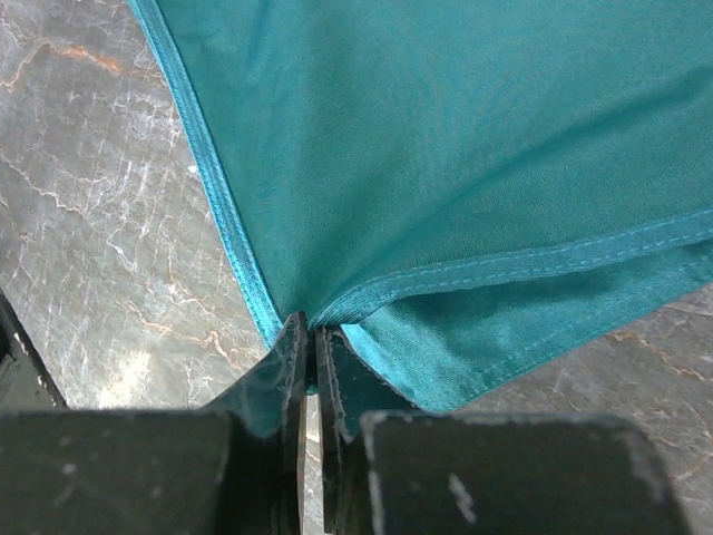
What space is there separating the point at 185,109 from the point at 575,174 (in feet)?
0.541

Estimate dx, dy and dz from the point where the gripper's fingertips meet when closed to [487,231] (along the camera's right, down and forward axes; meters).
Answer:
(0.056, -0.029, 0.011)

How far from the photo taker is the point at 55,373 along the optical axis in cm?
27.0

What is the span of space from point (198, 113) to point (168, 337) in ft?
0.353

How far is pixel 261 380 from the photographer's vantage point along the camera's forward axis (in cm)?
9.0

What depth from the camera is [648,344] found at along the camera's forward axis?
0.486ft

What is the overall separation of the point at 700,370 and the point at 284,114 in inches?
6.49

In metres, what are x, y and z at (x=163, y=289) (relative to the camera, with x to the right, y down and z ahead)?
(-0.096, 0.011, 0.232)

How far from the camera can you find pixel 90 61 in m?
0.257

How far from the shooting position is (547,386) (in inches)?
6.27

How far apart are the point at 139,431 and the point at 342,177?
0.157 metres

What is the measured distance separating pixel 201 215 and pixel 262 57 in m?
0.076

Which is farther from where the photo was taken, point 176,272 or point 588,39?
point 176,272

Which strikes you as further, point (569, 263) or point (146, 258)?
point (146, 258)

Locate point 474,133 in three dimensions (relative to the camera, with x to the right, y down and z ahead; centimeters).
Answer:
(3.9, -4.5, 16.5)

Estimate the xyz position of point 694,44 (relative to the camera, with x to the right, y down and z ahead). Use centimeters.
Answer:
(9.5, -6.3, 14.4)

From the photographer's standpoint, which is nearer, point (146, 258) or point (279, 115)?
point (279, 115)

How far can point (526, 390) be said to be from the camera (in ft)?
0.531

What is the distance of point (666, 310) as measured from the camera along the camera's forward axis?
0.146m

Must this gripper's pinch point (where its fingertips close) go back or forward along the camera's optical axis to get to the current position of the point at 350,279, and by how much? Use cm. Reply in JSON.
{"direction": "forward", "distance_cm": 2.7}

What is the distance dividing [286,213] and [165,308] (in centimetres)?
8.9

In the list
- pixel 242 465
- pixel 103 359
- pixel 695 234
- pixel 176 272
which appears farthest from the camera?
pixel 103 359

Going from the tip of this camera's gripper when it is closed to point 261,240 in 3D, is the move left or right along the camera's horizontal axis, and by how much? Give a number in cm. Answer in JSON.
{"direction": "left", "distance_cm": 2.5}

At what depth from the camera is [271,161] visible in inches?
7.75

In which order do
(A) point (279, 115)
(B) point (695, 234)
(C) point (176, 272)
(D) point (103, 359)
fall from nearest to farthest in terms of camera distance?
1. (B) point (695, 234)
2. (A) point (279, 115)
3. (C) point (176, 272)
4. (D) point (103, 359)

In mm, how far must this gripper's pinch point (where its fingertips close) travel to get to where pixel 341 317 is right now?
10

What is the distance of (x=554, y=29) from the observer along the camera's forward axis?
15.8 centimetres
